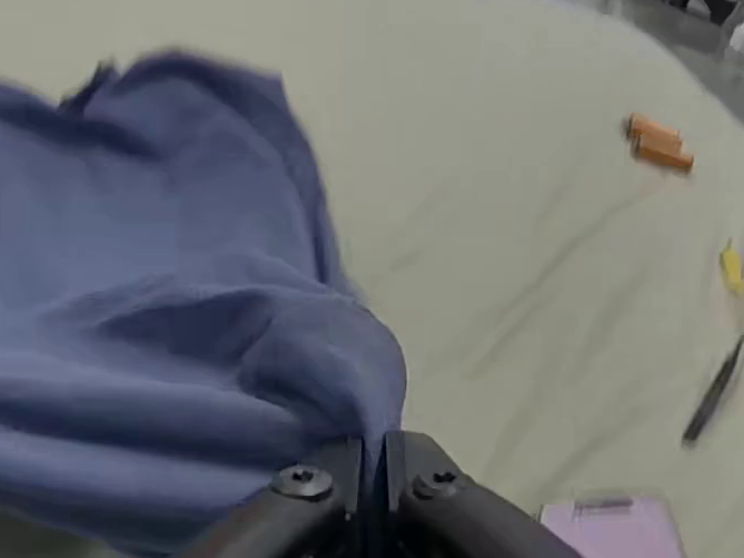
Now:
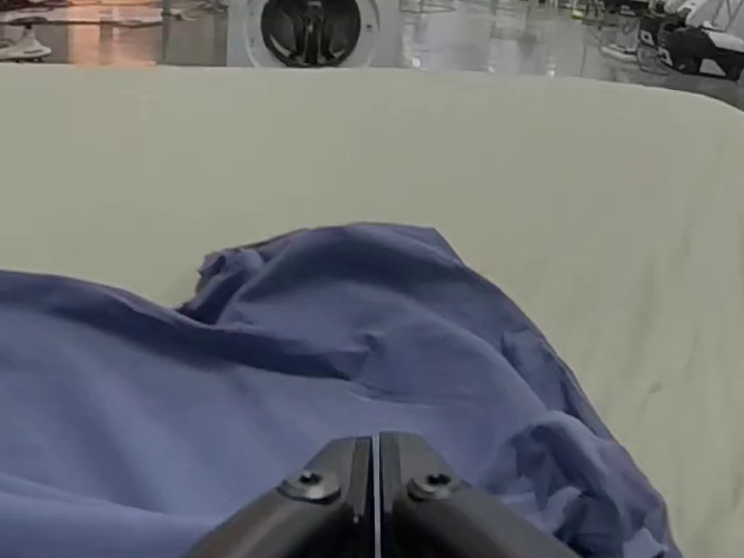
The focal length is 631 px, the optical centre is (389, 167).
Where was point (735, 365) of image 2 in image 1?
[495, 259]
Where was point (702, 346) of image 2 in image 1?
[473, 237]
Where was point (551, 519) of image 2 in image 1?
[250, 323]
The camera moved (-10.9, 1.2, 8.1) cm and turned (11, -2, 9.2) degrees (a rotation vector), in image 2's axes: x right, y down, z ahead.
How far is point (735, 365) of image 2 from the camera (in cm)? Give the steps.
In image 1: (495, 259)
Lens distortion: too large to triangulate
Estimated depth ≈ 34.8 cm
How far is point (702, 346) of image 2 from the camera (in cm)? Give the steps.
In image 1: (473, 237)
Lens distortion: too large to triangulate
Estimated depth ≈ 36.8 cm
